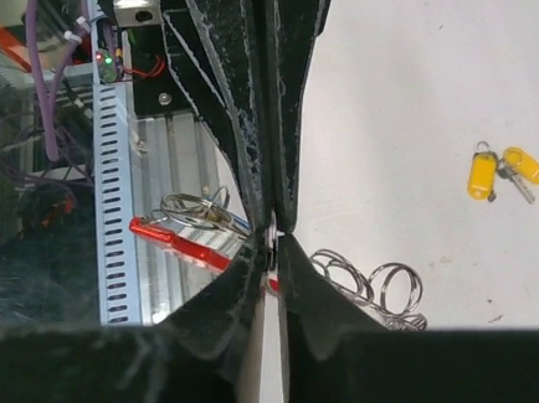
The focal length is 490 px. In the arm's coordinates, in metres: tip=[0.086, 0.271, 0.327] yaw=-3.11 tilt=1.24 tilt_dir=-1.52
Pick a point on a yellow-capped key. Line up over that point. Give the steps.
Yellow-capped key: at (520, 163)
Spot straight below the gripper: (271, 242)
Gap right in the picture ~ 0.233 m
Gap up in the picture ~ 0.158 m
Picture right, in the arm's axes = (cos(yaw), sin(yaw)) = (cos(-3.11), sin(-3.11)) = (-1.000, -0.032)
Picture up, in the arm's axes = (-sin(yaw), cos(yaw)) = (0.032, -1.000)
Move = gap right * picture right + gap up * picture up = 0.233 * (-1.000, -0.032) + 0.158 * (0.032, -1.000) = (-0.228, -0.165) m
New position = tip + move = (0.086, 0.271) + (-0.228, -0.165) = (-0.142, 0.106) m
Distance to move = sqrt((-0.228)**2 + (-0.165)**2) = 0.281 m
Lined up before the move (within 0.02 m)? 0.281 >= 0.02, so no
